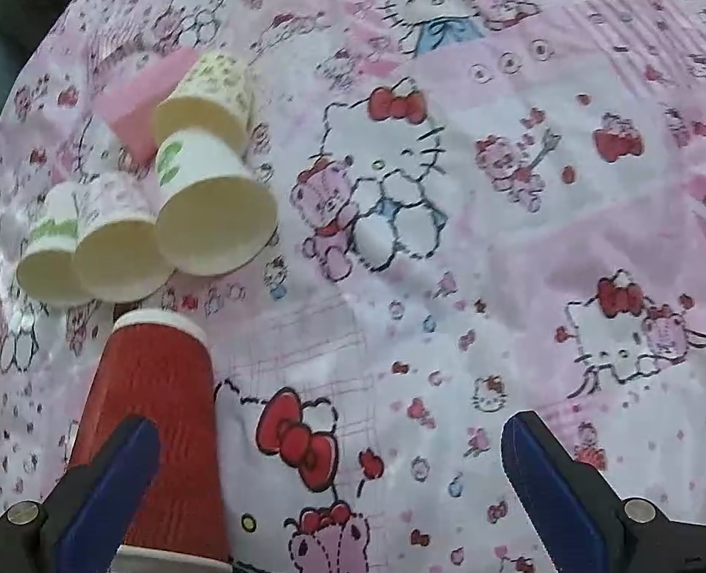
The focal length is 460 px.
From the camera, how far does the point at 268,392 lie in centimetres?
23.8

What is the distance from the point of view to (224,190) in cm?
23.4

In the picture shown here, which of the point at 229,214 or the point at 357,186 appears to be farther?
the point at 357,186

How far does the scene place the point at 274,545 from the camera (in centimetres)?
19.5

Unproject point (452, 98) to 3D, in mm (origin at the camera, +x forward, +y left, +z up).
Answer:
(265, -63, 118)

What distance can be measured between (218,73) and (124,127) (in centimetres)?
9.3

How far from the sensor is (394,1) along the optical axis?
0.321 meters

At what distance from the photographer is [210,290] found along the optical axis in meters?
0.280

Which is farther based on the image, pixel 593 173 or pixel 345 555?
pixel 593 173

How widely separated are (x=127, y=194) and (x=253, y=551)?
0.229m

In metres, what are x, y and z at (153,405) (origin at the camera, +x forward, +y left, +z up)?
(0.192, 0.091, -0.055)

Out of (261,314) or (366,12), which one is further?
(366,12)

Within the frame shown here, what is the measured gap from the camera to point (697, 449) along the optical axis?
144mm

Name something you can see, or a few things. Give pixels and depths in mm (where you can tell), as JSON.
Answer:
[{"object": "red ribbed paper cup", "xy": [169, 437]}, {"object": "pink Hello Kitty bedspread", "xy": [572, 244], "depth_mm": 208}, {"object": "pink cup", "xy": [142, 96], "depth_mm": 314}]

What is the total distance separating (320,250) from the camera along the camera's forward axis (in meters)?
0.261

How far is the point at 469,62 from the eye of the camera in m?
0.269

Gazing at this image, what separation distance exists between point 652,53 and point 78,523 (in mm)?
333

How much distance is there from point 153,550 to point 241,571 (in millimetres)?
65
